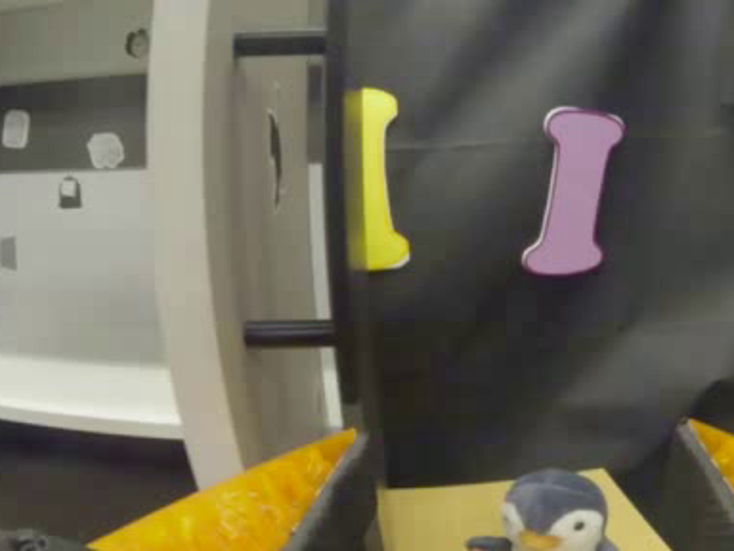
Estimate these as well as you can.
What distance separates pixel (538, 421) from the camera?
1007mm, roughly.
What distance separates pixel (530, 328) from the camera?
961mm, roughly.
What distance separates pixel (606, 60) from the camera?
837mm, roughly.
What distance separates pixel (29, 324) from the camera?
657mm, roughly.
